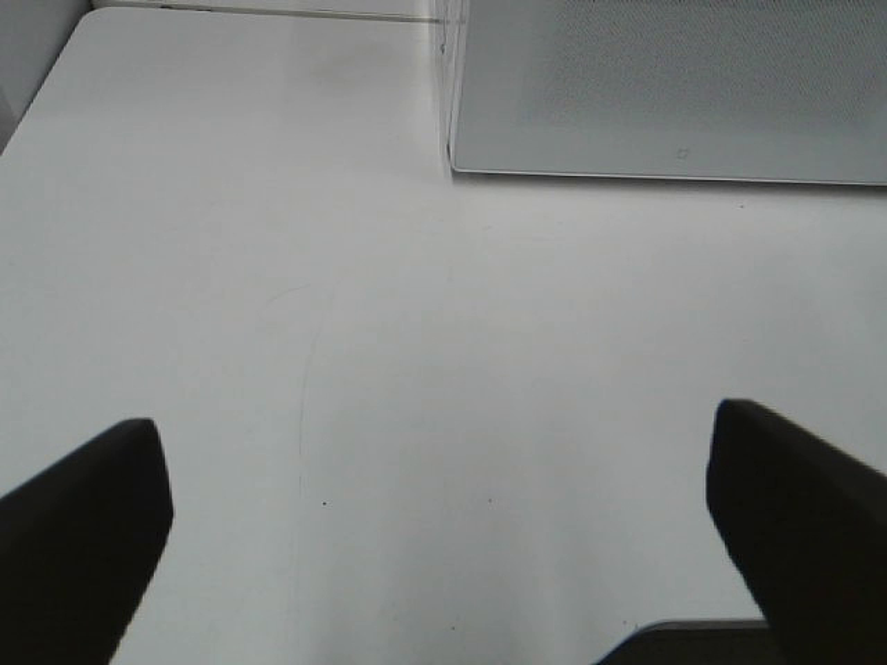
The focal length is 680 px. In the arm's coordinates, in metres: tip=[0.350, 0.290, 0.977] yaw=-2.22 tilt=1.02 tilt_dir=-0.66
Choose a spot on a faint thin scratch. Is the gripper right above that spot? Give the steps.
Faint thin scratch: at (308, 366)
Where the gripper would land: below the picture
Error right in the picture ~ -0.070 m
Error up in the picture ~ 0.183 m
Picture right, in the arm's axes = (cos(yaw), sin(yaw)) = (cos(-2.22), sin(-2.22)) = (-0.605, -0.797)
Picture up, in the arm's axes = (-sin(yaw), cos(yaw)) = (0.797, -0.605)
Move = error right * picture right + error up * picture up = -0.070 * (-0.605, -0.797) + 0.183 * (0.797, -0.605) = (0.188, -0.055) m
Target = tip + move = (0.350, 0.290) + (0.188, -0.055) = (0.538, 0.235) m
Distance to move = sqrt(0.188**2 + (-0.055)**2) = 0.196 m
Lined up (within 0.02 m)? 0.196 >= 0.02, so no
